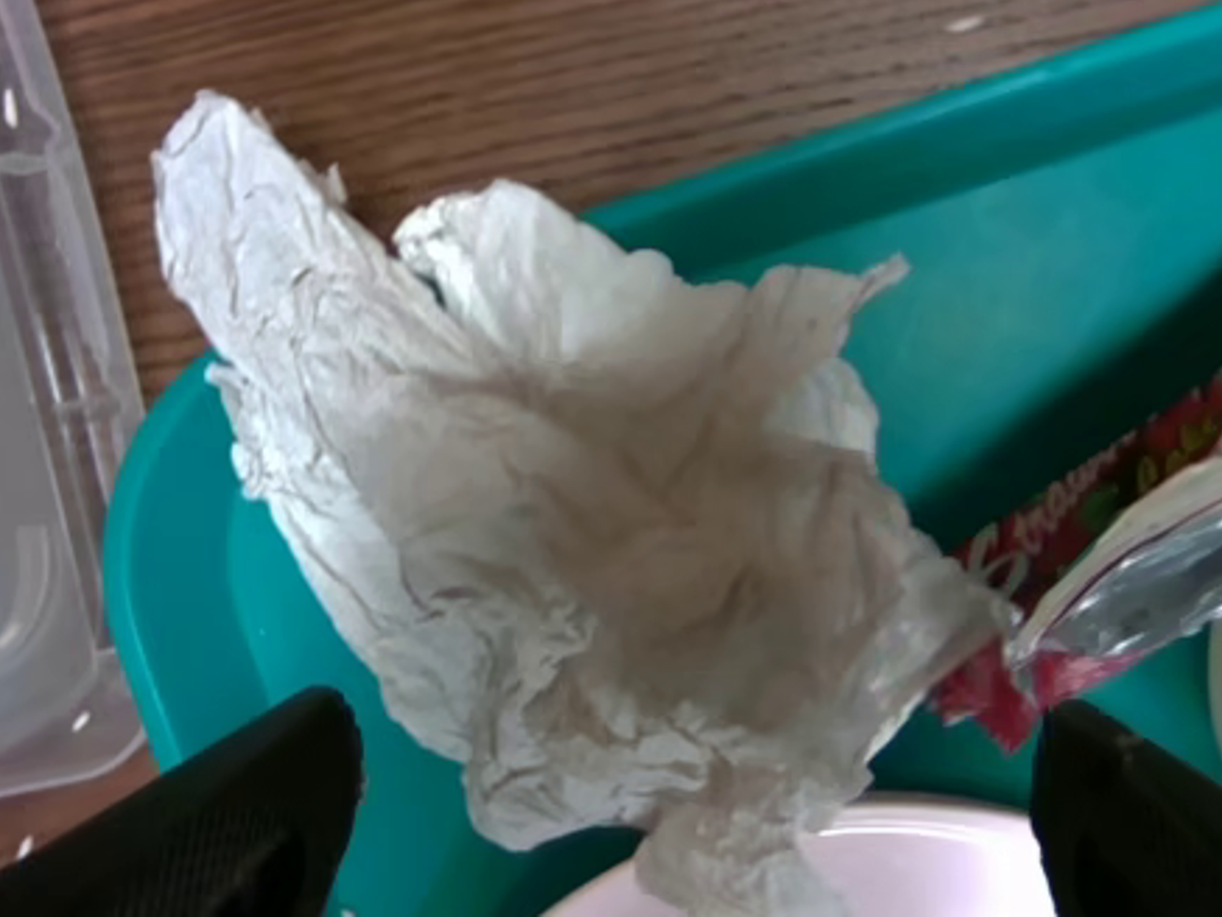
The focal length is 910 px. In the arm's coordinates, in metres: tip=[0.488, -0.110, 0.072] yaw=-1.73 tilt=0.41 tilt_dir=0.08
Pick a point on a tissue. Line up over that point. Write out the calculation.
Tissue: at (644, 599)
Spot straight below the gripper: (716, 640)
Error right in the picture: about -0.011 m
Error up in the picture: about 0.004 m
Picture right, in the arm's axes = (cos(yaw), sin(yaw)) = (cos(-1.73), sin(-1.73)) = (-0.159, -0.987)
Picture up, in the arm's axes = (-sin(yaw), cos(yaw)) = (0.987, -0.159)
Move = error right * picture right + error up * picture up = -0.011 * (-0.159, -0.987) + 0.004 * (0.987, -0.159) = (0.006, 0.010) m
Goal = tip + move = (0.488, -0.110) + (0.006, 0.010) = (0.494, -0.100) m
Length of the move = sqrt(0.006^2 + 0.010^2) = 0.012 m
Lined up before the move (within 0.02 m)? 0.012 < 0.02, so yes
